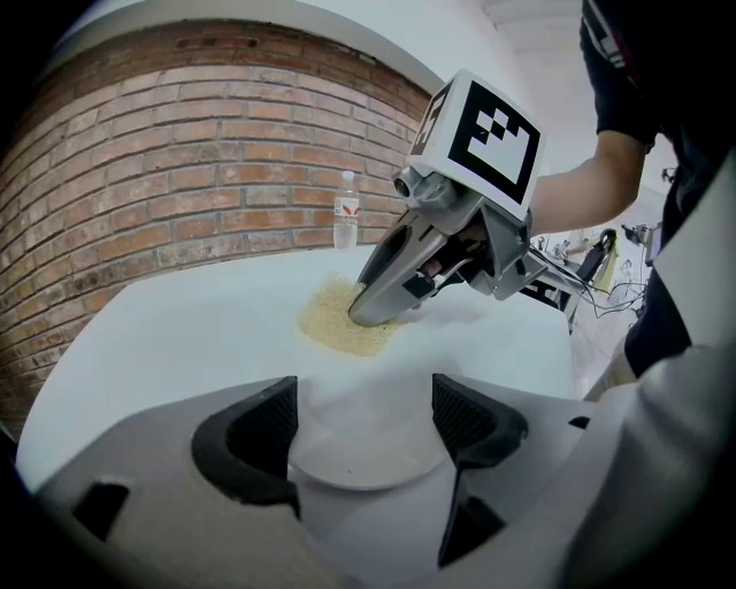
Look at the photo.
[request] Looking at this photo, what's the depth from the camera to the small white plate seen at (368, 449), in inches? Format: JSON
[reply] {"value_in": 3.0}
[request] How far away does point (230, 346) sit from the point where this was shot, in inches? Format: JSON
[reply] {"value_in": 5.3}
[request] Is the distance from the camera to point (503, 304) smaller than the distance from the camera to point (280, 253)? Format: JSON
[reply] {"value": true}
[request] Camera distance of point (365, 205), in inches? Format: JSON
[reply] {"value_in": 22.0}
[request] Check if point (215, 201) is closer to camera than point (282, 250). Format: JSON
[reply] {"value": true}
